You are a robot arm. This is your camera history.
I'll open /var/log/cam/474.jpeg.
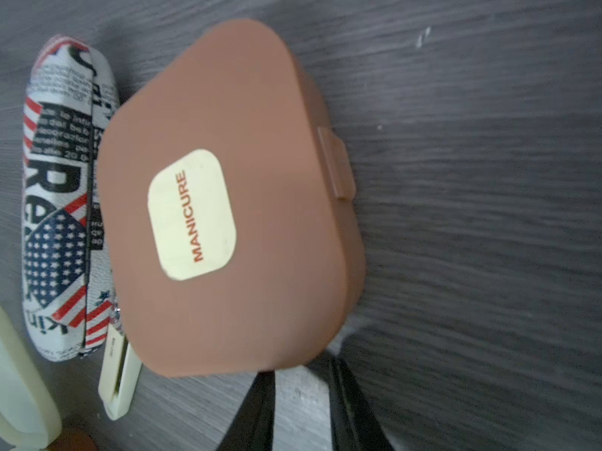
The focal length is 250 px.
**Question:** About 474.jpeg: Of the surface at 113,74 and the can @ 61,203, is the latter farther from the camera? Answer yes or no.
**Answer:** No.

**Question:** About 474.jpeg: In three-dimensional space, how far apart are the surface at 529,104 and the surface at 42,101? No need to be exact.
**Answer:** 20 cm.

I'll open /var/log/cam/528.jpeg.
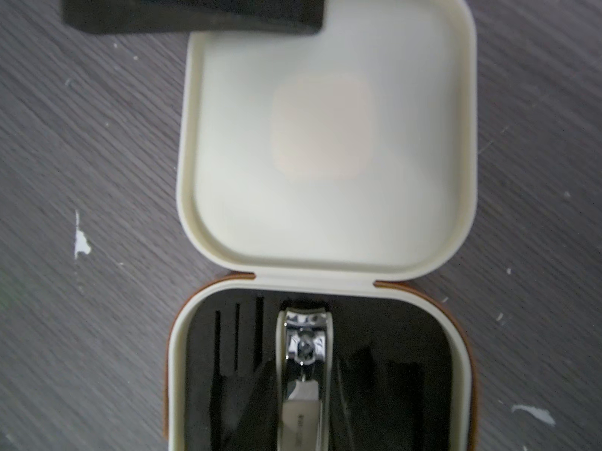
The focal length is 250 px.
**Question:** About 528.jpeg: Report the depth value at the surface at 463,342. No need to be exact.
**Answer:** 9 cm.

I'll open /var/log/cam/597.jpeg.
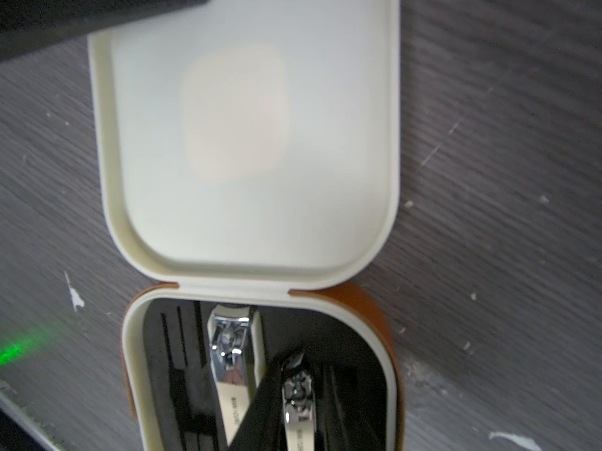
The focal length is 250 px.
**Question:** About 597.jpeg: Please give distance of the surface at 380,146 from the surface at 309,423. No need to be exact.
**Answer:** 9 cm.

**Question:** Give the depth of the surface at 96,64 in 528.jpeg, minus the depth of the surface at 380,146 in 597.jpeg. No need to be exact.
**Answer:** 4 cm.

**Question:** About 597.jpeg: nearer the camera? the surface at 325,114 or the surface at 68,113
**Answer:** The surface at 325,114.

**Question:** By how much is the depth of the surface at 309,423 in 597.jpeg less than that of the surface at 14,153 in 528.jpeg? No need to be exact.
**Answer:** 4 cm.

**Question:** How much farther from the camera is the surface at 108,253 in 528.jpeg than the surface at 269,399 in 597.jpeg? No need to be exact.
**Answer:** 4 cm.

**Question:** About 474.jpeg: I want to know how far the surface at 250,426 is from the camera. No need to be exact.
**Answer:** 6 cm.

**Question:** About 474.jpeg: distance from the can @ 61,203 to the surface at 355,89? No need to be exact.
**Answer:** 14 cm.

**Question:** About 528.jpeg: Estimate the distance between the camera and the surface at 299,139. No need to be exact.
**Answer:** 10 cm.

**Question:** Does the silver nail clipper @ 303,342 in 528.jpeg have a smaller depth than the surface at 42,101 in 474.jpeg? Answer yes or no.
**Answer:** Yes.

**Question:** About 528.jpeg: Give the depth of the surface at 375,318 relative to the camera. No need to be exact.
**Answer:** 9 cm.

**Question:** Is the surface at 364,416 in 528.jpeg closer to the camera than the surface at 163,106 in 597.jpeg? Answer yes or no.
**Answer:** Yes.

